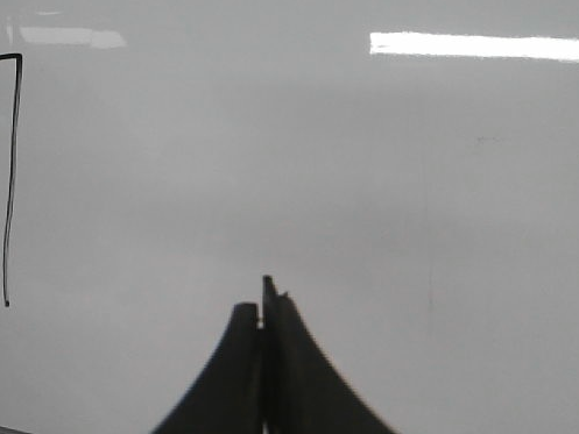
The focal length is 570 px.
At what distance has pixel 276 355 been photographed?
9.2 cm

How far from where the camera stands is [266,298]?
352mm

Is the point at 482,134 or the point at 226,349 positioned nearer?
the point at 226,349

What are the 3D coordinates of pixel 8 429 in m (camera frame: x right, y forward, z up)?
(-0.213, 0.436, -0.161)

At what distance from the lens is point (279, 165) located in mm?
345

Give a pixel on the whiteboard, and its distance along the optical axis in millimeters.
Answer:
(411, 179), 327 millimeters

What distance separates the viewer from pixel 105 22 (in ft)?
1.172

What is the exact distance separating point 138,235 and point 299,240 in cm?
11.0

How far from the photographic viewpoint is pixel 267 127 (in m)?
0.343

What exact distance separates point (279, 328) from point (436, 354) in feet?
0.845

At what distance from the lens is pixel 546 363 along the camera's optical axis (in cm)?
32.3

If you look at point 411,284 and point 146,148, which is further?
point 146,148

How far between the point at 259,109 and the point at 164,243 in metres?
0.107

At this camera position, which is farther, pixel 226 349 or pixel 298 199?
pixel 298 199

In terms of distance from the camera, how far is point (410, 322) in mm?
338

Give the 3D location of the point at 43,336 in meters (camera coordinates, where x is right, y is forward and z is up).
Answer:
(-0.178, 0.412, -0.087)

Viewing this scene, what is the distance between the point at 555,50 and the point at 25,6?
0.323m

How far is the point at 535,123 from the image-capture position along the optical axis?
1.016 ft
